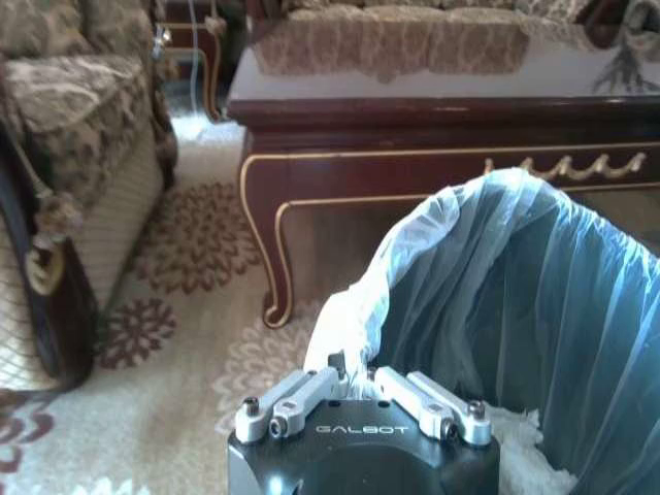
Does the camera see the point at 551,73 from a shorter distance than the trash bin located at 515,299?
No
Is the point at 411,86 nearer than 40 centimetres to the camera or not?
No
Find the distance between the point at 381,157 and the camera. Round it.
82 centimetres from the camera.
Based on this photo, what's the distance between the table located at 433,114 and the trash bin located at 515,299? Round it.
Roughly 57 centimetres in a straight line.
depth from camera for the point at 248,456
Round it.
It's about 13 centimetres away.
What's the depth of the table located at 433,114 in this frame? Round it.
Depth: 76 centimetres.
